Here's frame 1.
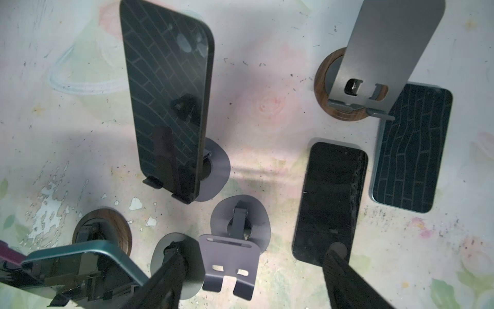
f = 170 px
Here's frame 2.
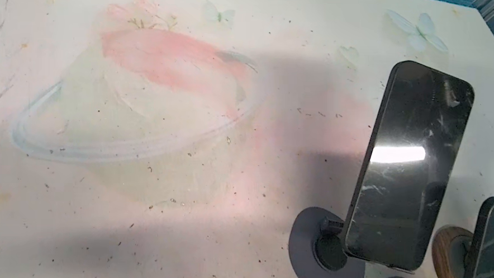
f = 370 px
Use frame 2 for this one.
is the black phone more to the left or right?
right
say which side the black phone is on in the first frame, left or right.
right
